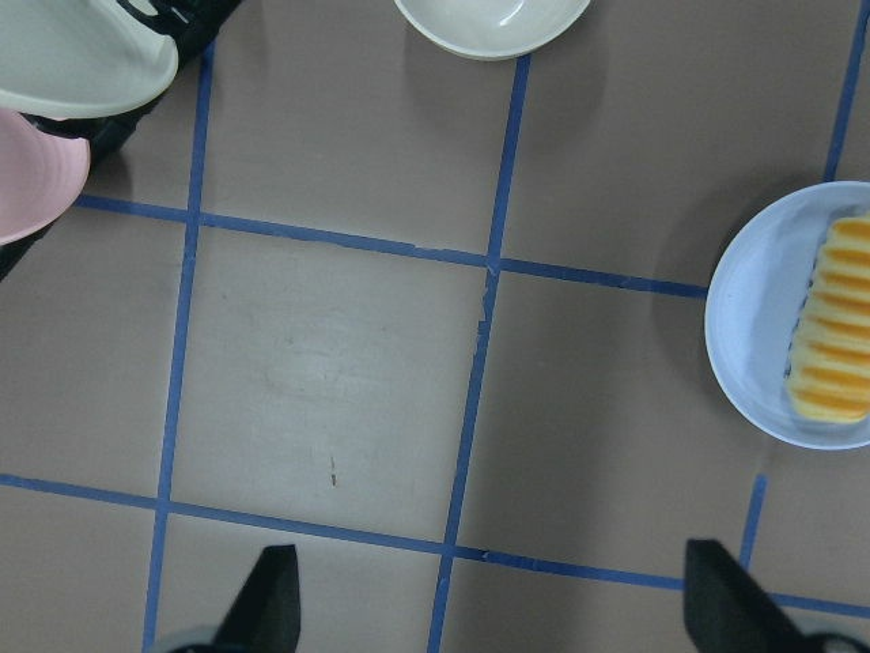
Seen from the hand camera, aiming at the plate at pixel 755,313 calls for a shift up.
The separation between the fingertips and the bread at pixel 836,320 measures 41.2 centimeters.
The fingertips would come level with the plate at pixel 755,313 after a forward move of 34.0 centimeters.
